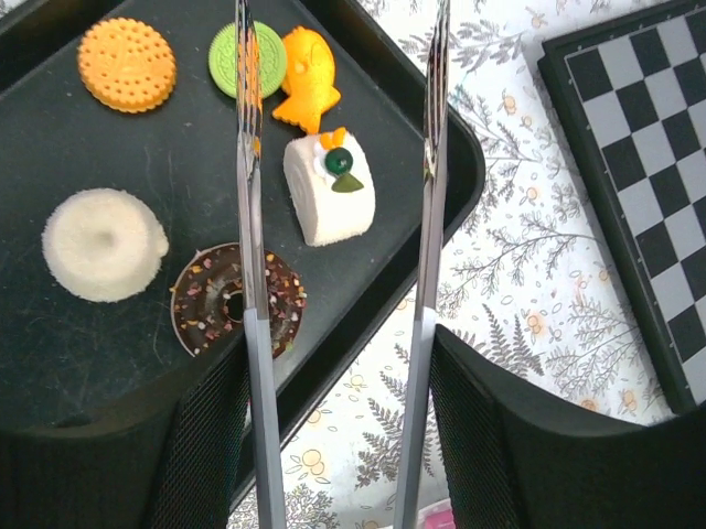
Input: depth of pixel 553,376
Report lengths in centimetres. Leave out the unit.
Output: 34
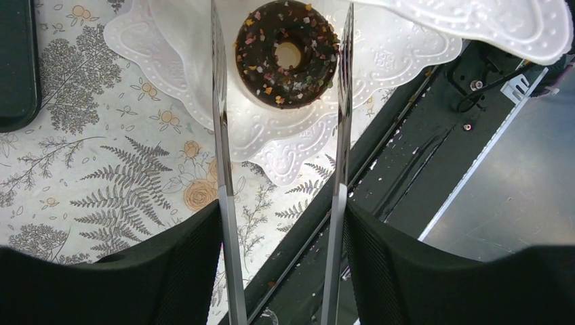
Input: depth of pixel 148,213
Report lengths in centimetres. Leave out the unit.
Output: 34
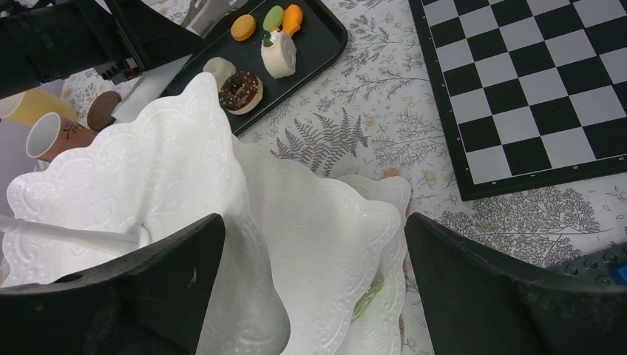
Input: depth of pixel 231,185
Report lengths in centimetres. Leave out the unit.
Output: 15
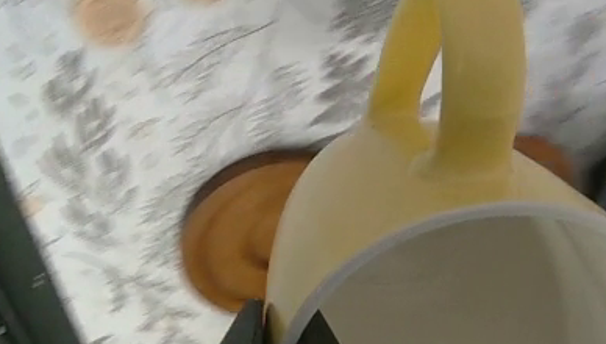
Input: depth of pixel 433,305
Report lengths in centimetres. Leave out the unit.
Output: 17
